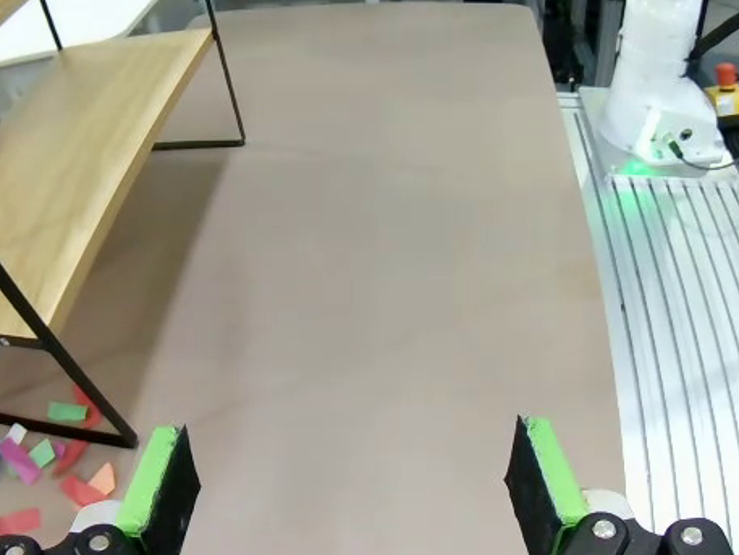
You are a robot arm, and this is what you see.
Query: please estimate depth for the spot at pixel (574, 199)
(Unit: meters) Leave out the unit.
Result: 0.604
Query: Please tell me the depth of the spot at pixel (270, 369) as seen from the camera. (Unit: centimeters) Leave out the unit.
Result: 49.3
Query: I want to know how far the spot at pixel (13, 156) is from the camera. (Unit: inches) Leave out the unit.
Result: 18.1
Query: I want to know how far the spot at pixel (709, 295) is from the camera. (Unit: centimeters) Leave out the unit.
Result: 68.1
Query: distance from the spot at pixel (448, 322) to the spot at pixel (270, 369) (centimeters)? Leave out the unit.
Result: 16.0
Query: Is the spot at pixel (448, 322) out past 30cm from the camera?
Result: yes
